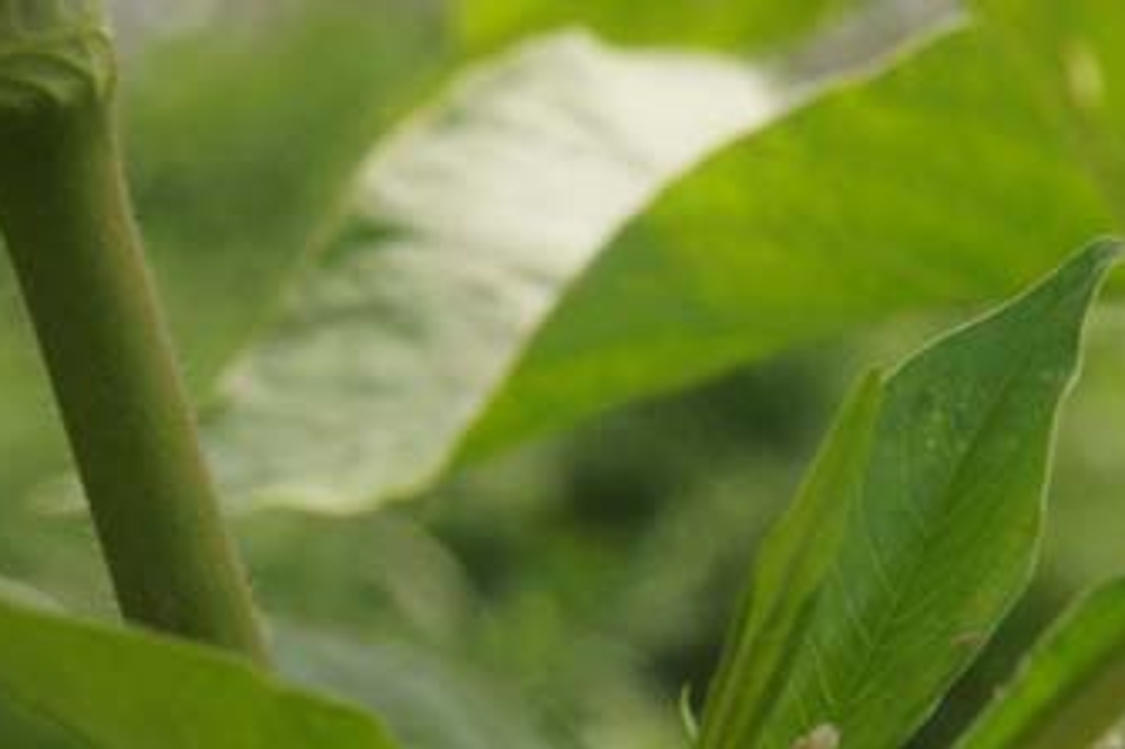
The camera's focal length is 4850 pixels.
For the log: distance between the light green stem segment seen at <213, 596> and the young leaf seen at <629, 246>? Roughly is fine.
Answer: ~8 centimeters
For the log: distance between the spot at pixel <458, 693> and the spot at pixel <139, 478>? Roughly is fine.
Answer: ~12 centimeters
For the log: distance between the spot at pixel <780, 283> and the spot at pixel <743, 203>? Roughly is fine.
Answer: ~1 centimeter
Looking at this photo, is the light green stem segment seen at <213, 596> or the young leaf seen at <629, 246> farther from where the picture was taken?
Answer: The young leaf
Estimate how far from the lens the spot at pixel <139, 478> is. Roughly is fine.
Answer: ~31 centimeters
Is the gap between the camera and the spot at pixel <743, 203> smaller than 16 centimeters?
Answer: Nope
